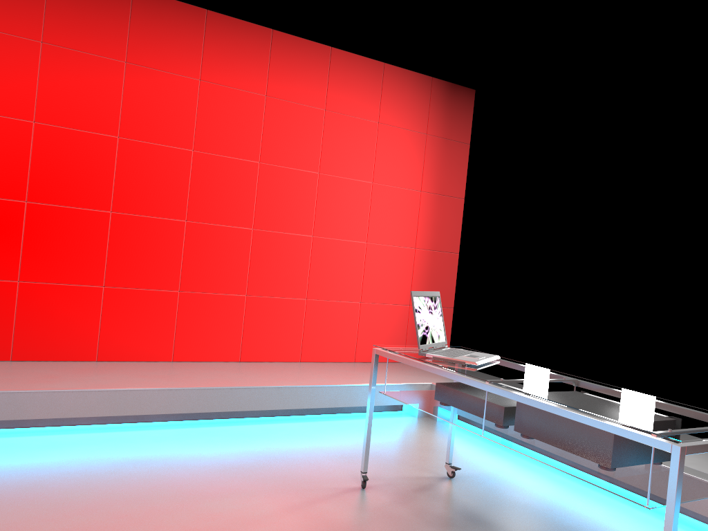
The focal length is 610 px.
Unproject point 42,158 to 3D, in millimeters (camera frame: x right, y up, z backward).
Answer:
(-1958, 672, -3854)

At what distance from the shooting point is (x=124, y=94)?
4078mm

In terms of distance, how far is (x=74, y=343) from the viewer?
4007 mm

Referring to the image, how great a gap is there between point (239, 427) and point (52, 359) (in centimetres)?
131

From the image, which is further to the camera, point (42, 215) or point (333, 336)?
point (333, 336)

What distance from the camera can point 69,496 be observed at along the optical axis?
253cm

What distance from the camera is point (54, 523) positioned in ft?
7.50

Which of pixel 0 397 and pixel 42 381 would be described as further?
pixel 42 381

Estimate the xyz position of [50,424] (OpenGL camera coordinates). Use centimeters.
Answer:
(-169, -88, -342)

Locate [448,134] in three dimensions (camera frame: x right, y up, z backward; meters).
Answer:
(0.84, 1.16, -5.45)

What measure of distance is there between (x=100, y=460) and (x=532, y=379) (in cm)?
208

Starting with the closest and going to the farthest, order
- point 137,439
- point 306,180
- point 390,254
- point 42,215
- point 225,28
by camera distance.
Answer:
point 137,439 → point 42,215 → point 225,28 → point 306,180 → point 390,254

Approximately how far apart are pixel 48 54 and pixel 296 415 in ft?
9.22

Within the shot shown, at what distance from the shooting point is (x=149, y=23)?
13.6ft

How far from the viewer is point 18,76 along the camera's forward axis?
148 inches

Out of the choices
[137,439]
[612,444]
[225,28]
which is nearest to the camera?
[612,444]

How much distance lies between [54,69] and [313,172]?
6.24 ft

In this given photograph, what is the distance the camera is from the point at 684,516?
3005 millimetres

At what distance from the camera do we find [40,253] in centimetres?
388

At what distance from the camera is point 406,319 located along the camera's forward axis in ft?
17.5

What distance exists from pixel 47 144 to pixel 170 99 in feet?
2.79

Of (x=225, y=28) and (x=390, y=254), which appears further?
(x=390, y=254)

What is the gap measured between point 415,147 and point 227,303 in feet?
6.87
